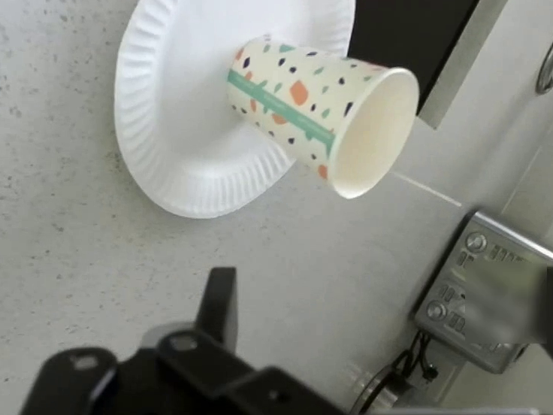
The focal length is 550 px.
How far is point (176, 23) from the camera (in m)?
0.326
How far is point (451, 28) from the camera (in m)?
0.648
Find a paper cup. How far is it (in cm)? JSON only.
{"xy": [329, 103], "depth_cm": 32.9}
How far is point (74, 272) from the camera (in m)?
0.368
